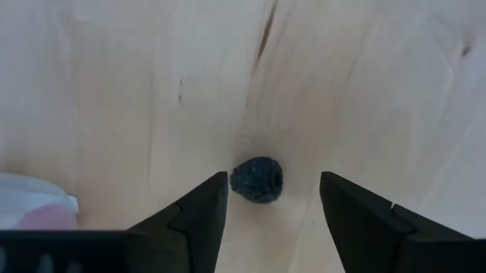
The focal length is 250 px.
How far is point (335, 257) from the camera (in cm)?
14.3
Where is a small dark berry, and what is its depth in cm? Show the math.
Position in the image: (257, 180)
Opposite edges: (256, 157), (256, 203)
Span in the image = 203 - 157 = 46 px
True span ≈ 2.3 cm
Distance from the camera = focal length * true span / span in the image = 250 * 2.3 / 46 = 12.5 cm
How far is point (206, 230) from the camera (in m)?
0.083
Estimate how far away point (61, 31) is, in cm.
12.0
